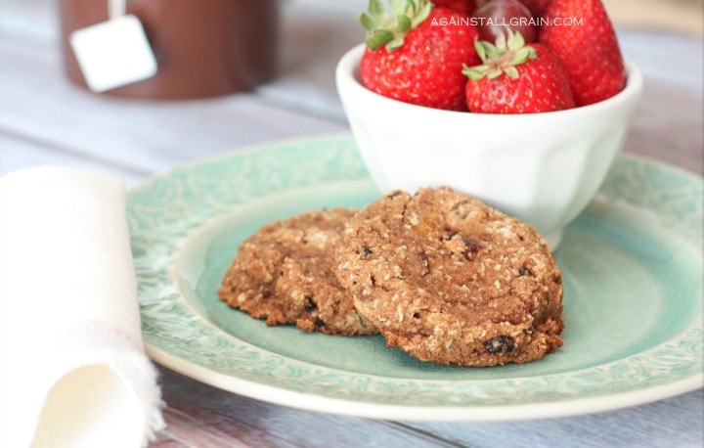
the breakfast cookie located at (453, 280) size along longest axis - 7 centimeters
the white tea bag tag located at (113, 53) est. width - 3 centimeters
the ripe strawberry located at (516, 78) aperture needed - 3 centimeters
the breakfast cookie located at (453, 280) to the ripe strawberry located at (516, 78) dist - 7 centimeters
